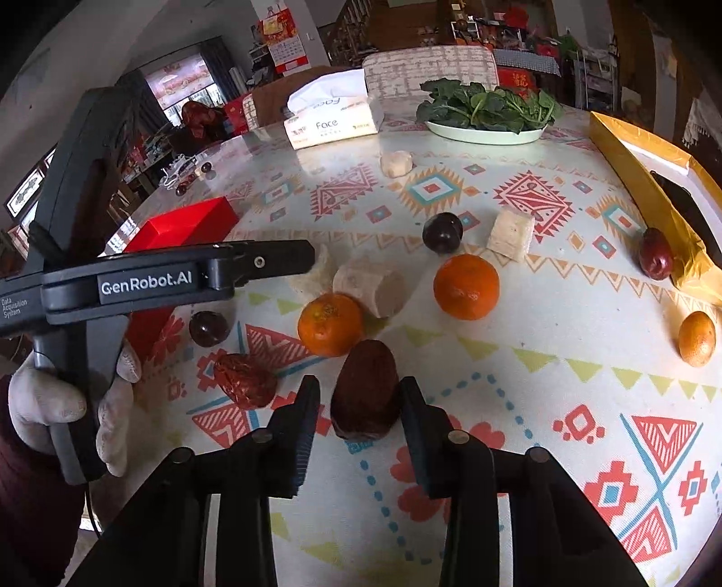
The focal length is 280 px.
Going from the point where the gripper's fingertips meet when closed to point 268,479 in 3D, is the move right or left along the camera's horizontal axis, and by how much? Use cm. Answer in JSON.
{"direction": "left", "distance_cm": 2.6}

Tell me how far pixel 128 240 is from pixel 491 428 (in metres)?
0.73

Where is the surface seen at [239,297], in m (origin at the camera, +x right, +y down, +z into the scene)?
(-0.093, -0.011, 0.206)

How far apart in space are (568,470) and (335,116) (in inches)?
17.51

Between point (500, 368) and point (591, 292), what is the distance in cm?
8.4

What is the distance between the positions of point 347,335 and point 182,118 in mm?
4096

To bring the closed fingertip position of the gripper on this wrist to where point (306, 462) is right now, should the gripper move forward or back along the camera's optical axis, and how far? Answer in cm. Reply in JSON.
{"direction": "back", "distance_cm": 4.9}

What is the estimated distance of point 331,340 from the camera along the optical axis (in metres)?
0.13

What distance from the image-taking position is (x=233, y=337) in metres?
0.18

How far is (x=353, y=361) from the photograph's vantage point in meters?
0.12

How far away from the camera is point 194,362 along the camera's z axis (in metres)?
0.18

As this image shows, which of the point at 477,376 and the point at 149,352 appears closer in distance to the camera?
the point at 477,376

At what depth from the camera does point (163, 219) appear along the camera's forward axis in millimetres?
340

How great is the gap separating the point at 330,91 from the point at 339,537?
0.49 m

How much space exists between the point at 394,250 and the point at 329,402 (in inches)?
4.32

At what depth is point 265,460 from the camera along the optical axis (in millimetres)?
70

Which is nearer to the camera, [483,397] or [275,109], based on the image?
[483,397]

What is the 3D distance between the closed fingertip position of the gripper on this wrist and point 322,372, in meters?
0.03

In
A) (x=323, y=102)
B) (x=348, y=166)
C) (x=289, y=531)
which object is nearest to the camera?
(x=289, y=531)

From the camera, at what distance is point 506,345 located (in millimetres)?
127

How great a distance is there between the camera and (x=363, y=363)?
0.386 ft

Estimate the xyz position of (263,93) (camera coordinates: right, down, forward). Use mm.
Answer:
(-344, -807, 747)

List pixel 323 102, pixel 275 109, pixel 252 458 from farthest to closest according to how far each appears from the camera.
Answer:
pixel 275 109
pixel 323 102
pixel 252 458

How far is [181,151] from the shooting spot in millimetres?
2556

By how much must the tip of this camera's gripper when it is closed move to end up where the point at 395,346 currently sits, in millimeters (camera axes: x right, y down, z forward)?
(20, -18, 16)

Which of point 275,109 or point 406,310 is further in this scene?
point 275,109

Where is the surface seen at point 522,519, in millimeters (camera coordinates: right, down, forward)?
(42, 53, 46)
